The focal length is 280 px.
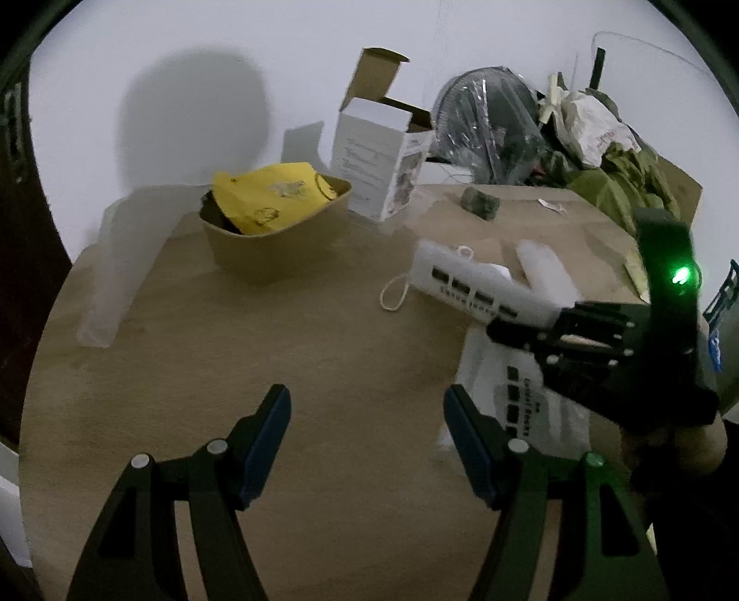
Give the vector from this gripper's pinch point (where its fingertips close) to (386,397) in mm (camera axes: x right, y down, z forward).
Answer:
(15, 23, 60)

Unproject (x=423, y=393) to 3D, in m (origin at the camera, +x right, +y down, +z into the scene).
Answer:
(0.042, 0.056, 0.195)

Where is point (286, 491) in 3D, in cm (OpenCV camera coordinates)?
(-4.7, 10.4, 14.0)

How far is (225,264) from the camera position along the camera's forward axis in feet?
0.839

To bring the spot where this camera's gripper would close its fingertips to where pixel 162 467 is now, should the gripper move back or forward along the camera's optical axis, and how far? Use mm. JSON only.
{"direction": "back", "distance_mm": 68}

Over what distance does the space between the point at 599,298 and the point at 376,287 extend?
0.323 m

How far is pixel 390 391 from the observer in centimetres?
19.4

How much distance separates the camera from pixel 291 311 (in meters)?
0.235

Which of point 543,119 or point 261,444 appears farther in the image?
point 543,119

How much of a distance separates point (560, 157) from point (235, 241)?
3.304ft

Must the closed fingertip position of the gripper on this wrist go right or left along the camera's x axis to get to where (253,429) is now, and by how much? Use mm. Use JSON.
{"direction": "left", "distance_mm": 36}

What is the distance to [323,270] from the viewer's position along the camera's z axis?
27.6cm

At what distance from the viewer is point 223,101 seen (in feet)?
1.098

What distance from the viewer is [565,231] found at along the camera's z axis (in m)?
0.426

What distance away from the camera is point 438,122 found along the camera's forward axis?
64.0 centimetres

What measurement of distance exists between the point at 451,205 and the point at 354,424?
0.382 meters

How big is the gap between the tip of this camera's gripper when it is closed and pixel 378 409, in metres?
0.061

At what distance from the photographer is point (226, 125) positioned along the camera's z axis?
37.3 centimetres

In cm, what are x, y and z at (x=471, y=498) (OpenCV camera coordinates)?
(6.8, 11.6, 14.3)

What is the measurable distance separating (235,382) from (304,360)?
0.054 metres

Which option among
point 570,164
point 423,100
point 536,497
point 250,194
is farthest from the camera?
point 570,164

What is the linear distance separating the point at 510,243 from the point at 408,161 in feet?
0.613

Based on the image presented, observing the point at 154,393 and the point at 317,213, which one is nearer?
the point at 154,393

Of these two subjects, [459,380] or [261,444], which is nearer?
[261,444]

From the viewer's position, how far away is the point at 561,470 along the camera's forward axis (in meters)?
0.061

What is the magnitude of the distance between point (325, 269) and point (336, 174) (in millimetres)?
148

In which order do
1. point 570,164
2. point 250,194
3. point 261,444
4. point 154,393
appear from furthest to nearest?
point 570,164
point 250,194
point 154,393
point 261,444
